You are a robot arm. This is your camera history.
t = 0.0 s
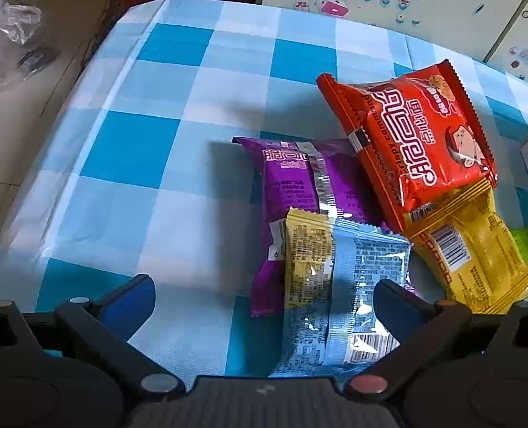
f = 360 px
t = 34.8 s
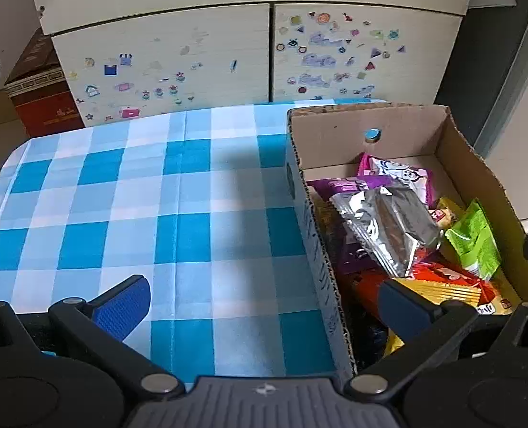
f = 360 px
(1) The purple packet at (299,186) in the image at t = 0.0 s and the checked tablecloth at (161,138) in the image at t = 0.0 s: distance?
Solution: 3.9in
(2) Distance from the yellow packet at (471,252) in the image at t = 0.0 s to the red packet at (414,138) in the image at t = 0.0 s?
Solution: 2.9in
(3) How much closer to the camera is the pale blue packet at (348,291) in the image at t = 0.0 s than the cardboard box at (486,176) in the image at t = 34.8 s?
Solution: 5.8in
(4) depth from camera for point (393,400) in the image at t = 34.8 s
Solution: 2.3in
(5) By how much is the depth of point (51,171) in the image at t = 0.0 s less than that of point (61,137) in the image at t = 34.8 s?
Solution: 9.0in
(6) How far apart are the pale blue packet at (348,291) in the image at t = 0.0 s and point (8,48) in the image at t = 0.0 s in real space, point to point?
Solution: 27.6in
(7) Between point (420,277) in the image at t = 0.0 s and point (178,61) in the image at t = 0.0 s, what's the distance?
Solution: 9.1in
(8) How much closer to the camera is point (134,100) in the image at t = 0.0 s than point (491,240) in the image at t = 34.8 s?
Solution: 1.9in
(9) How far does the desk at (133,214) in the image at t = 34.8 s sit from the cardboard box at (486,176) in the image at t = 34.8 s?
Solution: 14.3in
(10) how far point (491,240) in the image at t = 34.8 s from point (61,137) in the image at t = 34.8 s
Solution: 20.8in
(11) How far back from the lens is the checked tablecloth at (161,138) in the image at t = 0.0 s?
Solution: 8.6in
